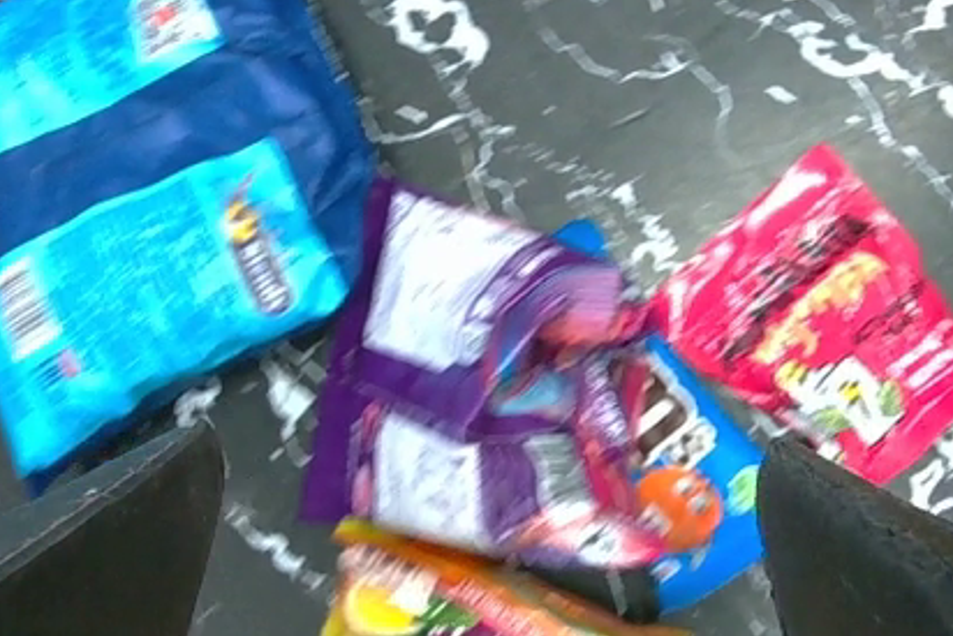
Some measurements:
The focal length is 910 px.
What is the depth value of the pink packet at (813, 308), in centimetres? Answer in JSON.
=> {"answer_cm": 31.7}
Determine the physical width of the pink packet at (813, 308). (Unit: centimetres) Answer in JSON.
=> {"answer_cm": 10.2}
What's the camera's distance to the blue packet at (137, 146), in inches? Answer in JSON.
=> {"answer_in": 13.2}
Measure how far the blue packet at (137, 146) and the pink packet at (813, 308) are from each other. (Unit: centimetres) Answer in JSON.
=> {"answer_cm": 25.2}
